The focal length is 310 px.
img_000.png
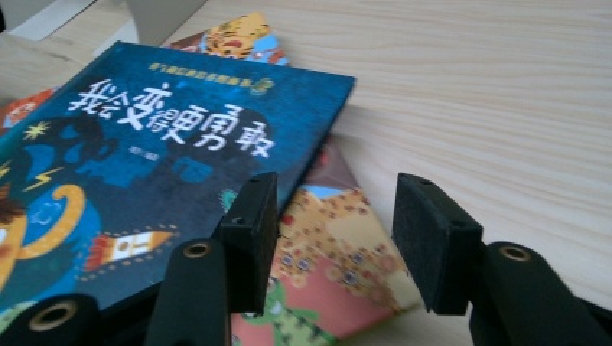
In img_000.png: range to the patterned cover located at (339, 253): 0.132 m
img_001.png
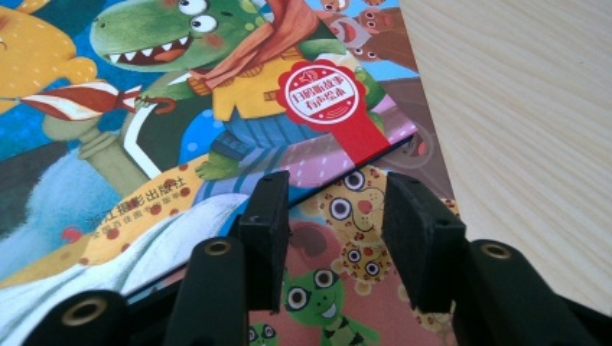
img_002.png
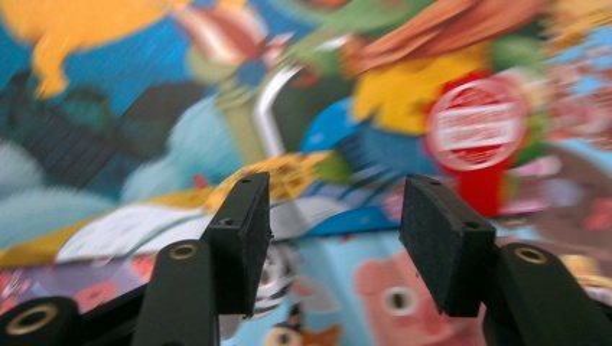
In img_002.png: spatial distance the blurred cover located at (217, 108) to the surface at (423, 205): 0.099 m
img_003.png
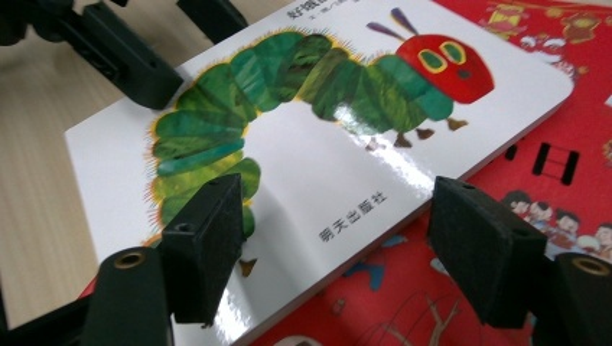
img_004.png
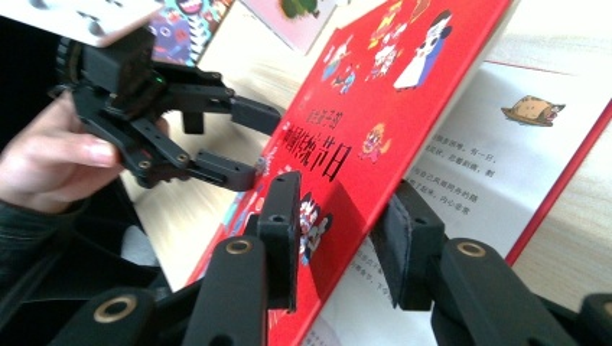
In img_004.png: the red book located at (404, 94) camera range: 0.094 m
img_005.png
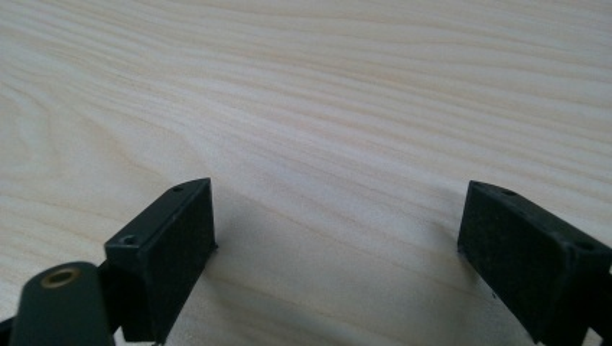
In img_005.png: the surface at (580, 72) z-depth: 0.137 m
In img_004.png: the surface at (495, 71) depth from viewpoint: 0.164 m
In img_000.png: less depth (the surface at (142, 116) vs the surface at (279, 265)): the surface at (279, 265)
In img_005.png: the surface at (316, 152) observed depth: 0.118 m
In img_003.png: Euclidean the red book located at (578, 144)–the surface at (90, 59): 0.190 m
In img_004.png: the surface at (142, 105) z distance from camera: 0.218 m
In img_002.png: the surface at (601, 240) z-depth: 0.113 m
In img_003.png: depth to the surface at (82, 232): 0.151 m
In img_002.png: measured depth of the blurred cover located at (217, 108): 0.141 m
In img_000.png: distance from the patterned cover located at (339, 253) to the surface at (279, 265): 0.027 m
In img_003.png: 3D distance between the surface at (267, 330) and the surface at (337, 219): 0.041 m
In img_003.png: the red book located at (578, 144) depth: 0.112 m
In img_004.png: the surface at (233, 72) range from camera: 0.331 m
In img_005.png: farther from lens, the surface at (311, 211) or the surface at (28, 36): the surface at (28, 36)
